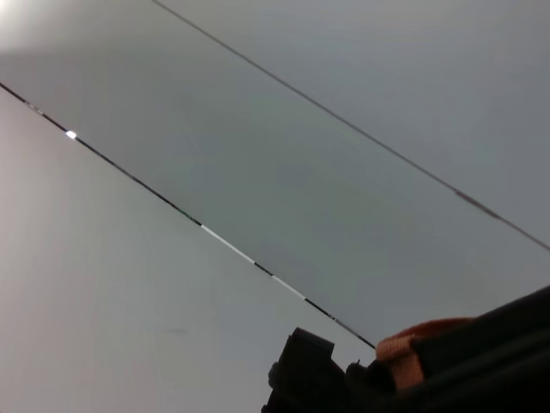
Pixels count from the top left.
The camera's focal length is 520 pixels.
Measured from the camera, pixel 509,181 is 0.508 metres away.
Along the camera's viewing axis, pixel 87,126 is 0.901 metres out.
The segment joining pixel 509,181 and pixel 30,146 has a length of 0.789 metres.
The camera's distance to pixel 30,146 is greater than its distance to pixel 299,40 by 0.394 metres.
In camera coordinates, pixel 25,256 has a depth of 0.837 metres.
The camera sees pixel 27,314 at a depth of 0.800 metres.
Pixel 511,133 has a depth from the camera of 0.472 metres.
